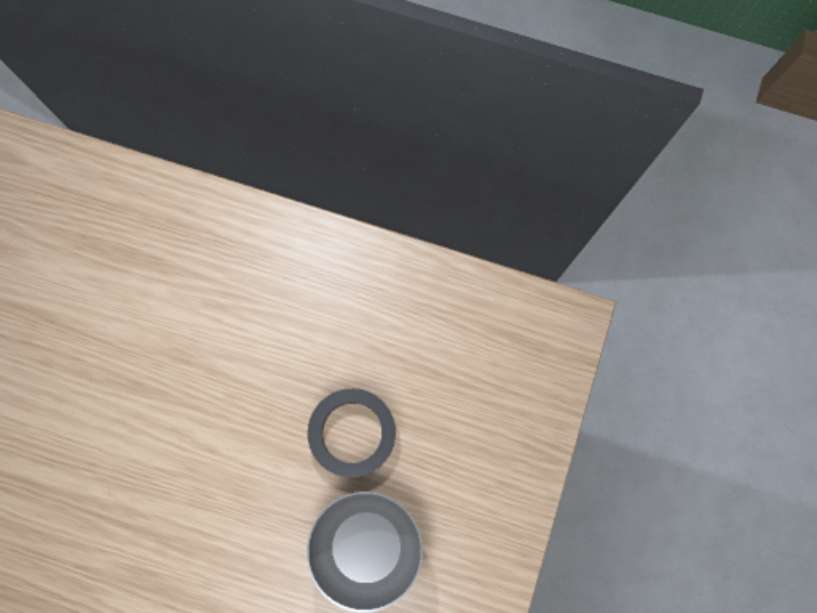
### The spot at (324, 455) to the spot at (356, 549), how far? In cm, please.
12 cm

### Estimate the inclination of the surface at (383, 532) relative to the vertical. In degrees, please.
90 deg

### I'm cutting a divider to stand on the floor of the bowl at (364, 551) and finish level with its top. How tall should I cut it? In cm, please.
5 cm

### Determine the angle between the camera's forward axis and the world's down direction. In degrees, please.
11 deg

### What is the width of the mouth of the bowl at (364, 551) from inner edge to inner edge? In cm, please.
13 cm

